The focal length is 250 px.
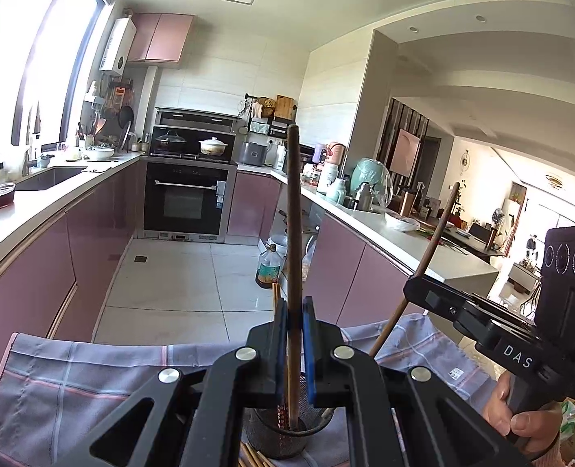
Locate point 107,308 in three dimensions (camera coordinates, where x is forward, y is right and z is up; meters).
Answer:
(1.170, -1.084, -0.440)

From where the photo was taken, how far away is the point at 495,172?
4.168 meters

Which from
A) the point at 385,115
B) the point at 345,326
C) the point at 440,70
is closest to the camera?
the point at 345,326

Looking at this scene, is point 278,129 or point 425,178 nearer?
point 278,129

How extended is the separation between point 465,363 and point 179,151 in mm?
2393

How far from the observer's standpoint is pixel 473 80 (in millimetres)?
1566

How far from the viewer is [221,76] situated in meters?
2.206

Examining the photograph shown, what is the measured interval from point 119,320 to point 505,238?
7.565 metres

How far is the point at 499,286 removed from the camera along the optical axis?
129.98 inches

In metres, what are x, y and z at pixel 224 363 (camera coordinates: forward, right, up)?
(0.071, -0.021, -0.042)

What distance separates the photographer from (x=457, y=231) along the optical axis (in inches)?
80.03

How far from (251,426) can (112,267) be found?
1.585 meters

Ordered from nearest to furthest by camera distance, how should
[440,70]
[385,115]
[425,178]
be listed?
[385,115] → [440,70] → [425,178]

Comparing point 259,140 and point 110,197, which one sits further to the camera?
point 259,140

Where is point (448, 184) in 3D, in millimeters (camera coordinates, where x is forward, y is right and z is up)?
(3944, 3013, 944)

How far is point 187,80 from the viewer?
210.0cm

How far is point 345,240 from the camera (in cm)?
120.0

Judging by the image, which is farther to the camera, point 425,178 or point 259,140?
point 425,178

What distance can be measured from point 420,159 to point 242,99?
3.092 metres

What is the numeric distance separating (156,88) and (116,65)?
61.3 cm

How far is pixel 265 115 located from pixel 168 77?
45.64 inches

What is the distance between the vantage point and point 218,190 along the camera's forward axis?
2167 millimetres

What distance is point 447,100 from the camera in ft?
8.335
